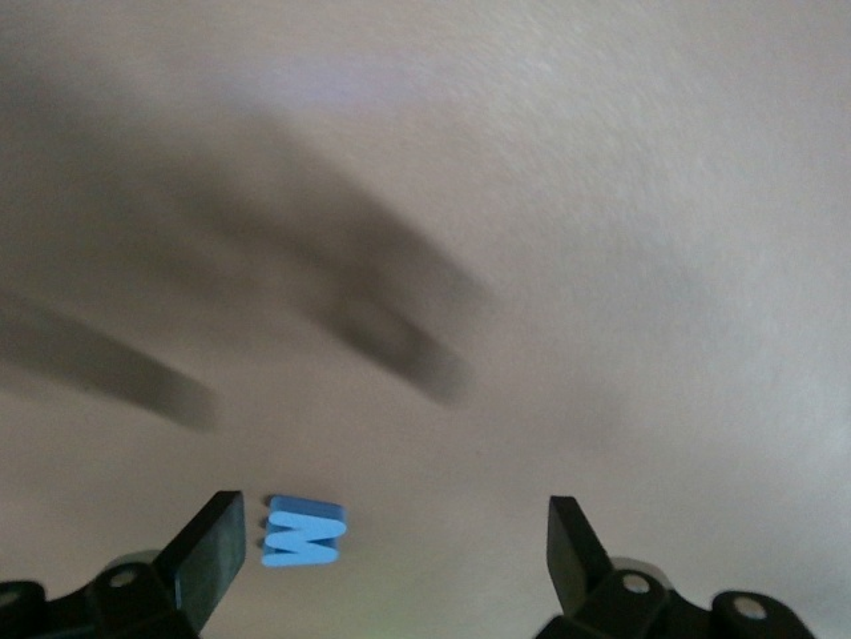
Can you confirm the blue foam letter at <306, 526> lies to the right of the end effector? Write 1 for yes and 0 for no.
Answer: 0
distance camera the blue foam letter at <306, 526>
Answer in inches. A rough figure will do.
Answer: 8
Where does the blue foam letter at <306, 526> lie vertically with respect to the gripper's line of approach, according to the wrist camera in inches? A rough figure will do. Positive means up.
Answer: -1
